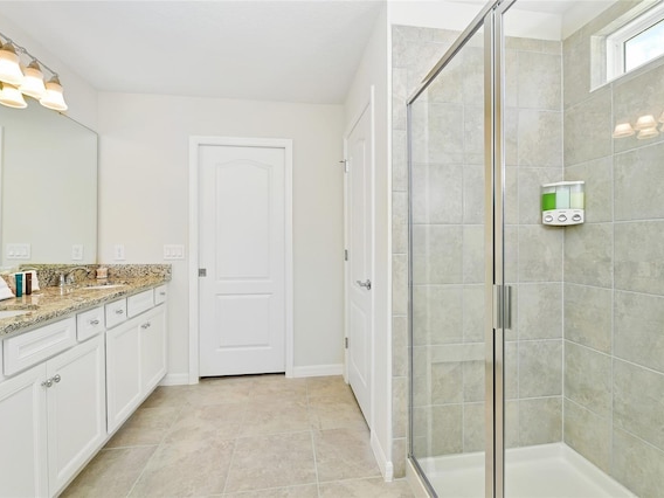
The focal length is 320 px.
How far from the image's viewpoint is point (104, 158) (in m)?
2.67

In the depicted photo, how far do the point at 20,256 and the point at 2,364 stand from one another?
3.73 feet

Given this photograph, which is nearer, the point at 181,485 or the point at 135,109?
the point at 181,485

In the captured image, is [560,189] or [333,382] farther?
[333,382]

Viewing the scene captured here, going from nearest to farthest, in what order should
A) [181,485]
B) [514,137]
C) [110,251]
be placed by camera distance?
1. [514,137]
2. [181,485]
3. [110,251]

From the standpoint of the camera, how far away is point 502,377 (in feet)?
3.59

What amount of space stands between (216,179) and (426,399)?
92.9 inches

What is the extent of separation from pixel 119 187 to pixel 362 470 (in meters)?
2.77

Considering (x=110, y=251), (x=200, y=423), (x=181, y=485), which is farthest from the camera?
(x=110, y=251)

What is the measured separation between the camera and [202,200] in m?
2.80

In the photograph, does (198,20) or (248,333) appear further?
(248,333)

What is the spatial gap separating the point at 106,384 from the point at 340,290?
180 centimetres

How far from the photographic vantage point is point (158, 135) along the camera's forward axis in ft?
8.92

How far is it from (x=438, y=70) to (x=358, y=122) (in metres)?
0.93

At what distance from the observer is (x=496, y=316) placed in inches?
43.2

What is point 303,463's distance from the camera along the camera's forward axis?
175 cm

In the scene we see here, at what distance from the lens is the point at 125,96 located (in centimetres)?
269

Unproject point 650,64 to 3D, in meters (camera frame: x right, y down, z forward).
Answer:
(1.29, -0.74, 1.29)

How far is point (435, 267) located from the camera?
61.1 inches

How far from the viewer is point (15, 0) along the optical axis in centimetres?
167

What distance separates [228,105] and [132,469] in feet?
8.77

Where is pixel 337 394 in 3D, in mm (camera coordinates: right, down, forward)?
(42, 1165, 2551)

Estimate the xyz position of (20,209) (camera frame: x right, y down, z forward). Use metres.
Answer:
(-1.88, -0.24, 1.93)
